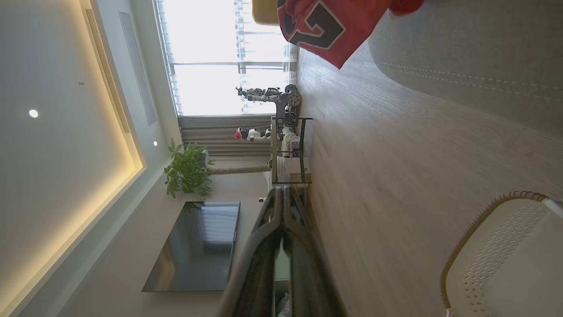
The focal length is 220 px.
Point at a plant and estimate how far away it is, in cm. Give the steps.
Position in the image: (189, 169)
Opposite edges: (165, 167), (210, 169)
Size in the image = √((210 − 165)² + (169 − 167)²) = 45 px
Physical size ≈ 75.2 cm
Depth = focal length × physical size ÷ size in the image = 220 × 75.2 ÷ 45 = 367.6 cm
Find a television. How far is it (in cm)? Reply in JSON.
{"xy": [198, 246], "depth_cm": 259.5}
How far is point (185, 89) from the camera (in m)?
3.777
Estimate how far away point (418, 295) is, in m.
0.711
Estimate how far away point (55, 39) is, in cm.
212.6
